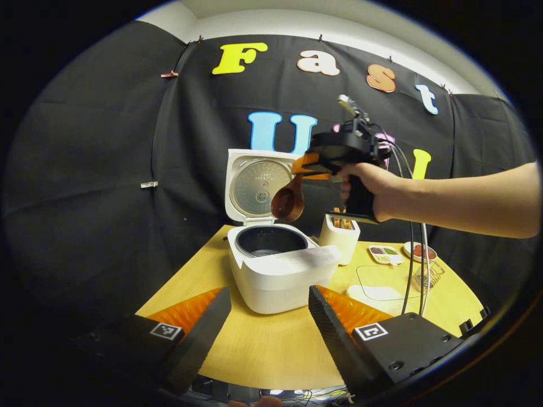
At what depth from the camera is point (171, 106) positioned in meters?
0.723

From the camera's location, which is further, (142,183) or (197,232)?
(197,232)

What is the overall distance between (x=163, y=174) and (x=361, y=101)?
113.1 centimetres

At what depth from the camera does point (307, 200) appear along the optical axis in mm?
877

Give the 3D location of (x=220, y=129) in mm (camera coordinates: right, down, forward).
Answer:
(-242, -410, 784)

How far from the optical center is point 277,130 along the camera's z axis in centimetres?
78.2

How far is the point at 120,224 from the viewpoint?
2.037 ft

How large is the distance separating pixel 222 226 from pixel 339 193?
637mm

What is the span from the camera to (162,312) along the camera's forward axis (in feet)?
0.266

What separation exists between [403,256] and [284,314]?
669mm

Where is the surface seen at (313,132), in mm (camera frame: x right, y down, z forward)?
(200, -381, 778)

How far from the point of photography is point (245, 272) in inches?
13.62

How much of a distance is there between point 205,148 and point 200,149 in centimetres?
2.8

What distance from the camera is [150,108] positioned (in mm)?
646

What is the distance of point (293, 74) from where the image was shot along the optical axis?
0.695m

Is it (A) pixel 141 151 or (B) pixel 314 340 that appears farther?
(A) pixel 141 151

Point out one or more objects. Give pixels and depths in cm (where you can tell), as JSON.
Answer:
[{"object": "brown wooden spoon", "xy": [288, 202]}, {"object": "dark inner pot", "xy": [271, 240], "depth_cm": 59.9}, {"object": "wire basket", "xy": [431, 274]}, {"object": "small dish", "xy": [418, 251], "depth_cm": 68.0}, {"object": "pale flat board", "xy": [382, 280], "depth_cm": 49.9}, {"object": "white rice cooker", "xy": [275, 274], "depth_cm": 32.6}]

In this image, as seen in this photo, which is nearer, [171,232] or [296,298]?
[296,298]
